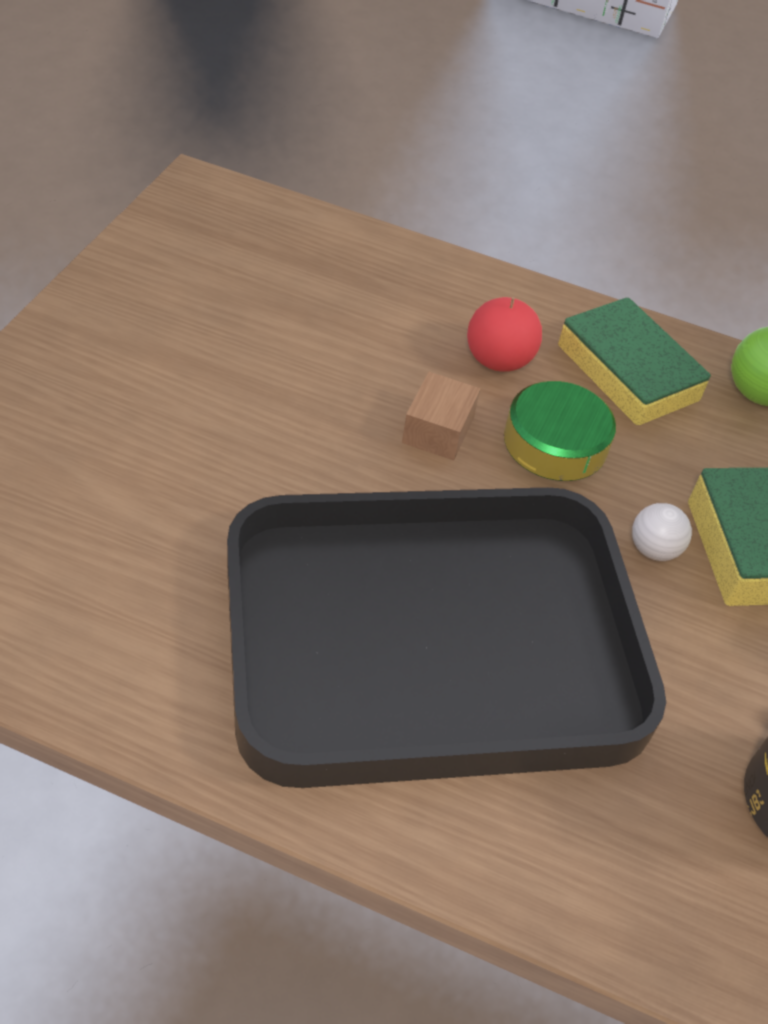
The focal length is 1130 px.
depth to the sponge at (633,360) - 94.9 centimeters
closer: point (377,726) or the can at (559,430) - point (377,726)
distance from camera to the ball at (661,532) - 82.0 centimeters
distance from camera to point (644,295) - 222.9 centimeters
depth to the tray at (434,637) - 78.2 centimeters
